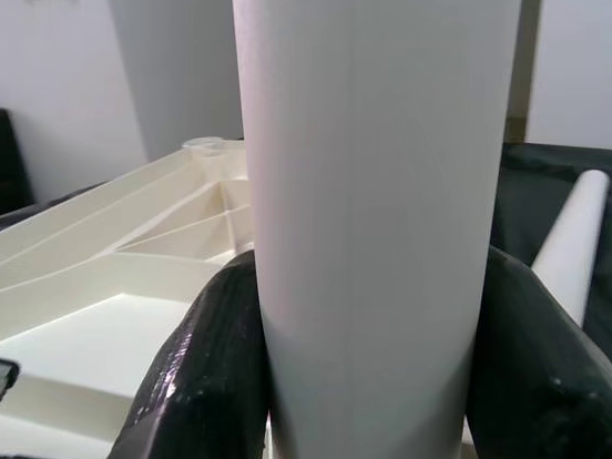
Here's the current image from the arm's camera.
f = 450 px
The distance between the lens and the leg at (371,189) is fifty-six millimetres.
The straight-line distance between the leg at (371,189) and the surface at (346,339) is twenty-one millimetres.
The distance separating the surface at (296,303) and the surface at (454,116) is roughly thirty-two millimetres.
Seen from the camera, the surface at (508,319) lies at a depth of sixty-two millimetres.
Judging by eye, the surface at (441,369) is sixty-four millimetres from the camera.
The actual distance between the surface at (325,41) and the surface at (508,319) is close to forty-five millimetres.
